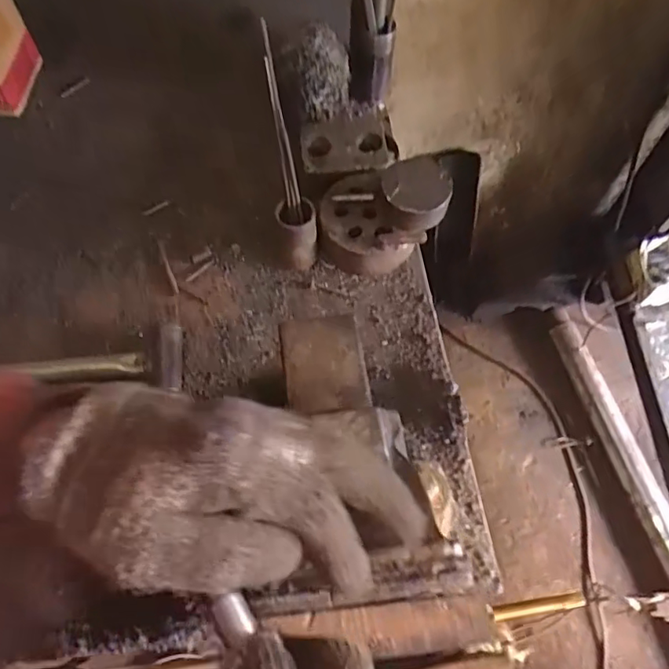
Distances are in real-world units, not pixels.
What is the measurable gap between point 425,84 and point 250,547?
3.307ft

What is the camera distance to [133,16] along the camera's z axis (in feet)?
2.602

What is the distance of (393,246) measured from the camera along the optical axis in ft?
1.897

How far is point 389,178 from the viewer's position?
0.569 meters

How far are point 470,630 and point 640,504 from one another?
3.838 feet

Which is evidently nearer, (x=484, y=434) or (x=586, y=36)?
(x=586, y=36)

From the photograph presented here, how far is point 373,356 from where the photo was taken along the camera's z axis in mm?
563

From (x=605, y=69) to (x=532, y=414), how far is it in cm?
77.7

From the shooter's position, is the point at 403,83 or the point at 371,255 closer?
the point at 371,255

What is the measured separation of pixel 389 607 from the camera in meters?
0.287

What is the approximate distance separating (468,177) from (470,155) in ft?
0.149

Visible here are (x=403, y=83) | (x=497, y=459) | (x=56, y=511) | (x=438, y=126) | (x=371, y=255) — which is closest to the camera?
(x=56, y=511)

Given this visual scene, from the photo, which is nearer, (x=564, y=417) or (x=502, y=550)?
(x=502, y=550)

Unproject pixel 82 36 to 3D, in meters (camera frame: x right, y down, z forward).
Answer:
(-0.388, -0.458, 0.855)

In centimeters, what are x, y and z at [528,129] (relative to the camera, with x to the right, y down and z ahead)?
(41.0, -43.5, 117.0)

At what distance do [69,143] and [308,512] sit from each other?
1.944 ft

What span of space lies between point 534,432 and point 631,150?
69.2cm

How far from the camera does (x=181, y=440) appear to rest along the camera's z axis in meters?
0.234

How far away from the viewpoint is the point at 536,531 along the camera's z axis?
49.59 inches

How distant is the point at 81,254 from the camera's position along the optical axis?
24.51 inches

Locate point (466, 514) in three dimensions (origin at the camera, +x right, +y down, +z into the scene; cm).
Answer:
(11.8, 16.1, 49.4)

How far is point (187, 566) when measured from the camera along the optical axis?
8.84 inches

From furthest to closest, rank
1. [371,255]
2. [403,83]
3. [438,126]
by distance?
[438,126] > [403,83] > [371,255]
